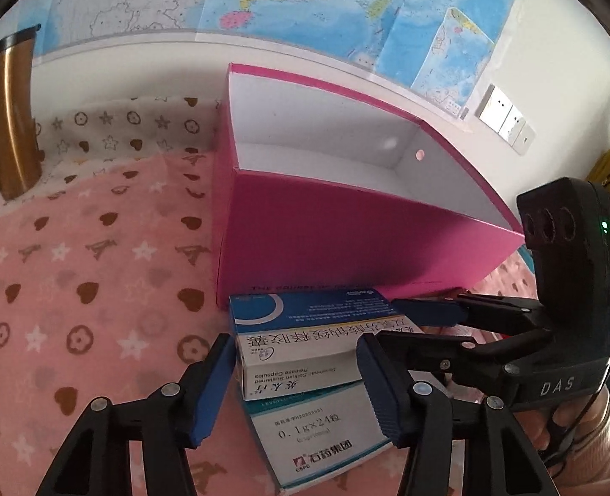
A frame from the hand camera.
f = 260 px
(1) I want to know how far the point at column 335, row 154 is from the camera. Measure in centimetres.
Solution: around 36.5 centimetres
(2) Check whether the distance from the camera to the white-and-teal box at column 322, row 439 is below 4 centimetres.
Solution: no
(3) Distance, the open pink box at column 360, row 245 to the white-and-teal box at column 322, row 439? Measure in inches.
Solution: around 3.9 inches
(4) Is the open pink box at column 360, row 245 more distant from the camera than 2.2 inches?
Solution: yes
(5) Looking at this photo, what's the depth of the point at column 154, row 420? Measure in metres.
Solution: around 0.052 metres
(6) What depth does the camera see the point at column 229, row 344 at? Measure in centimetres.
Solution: around 10.5 centimetres
